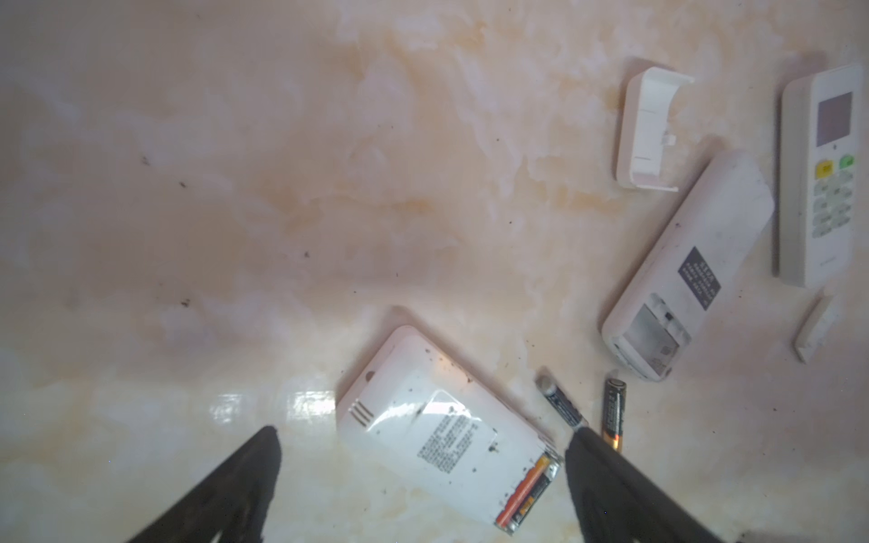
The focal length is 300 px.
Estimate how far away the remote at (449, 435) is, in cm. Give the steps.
Real span ≈ 5.6 cm
Edge pixels: (411, 484), (487, 387)
Apparent span = √((487 − 411)² + (484 − 387)²) = 123 px
Distance = focal length × real span ÷ apparent span = 300 × 5.6 ÷ 123 = 13.7 cm
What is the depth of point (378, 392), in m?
0.134
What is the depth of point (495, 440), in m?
0.151
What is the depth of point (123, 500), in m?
0.120
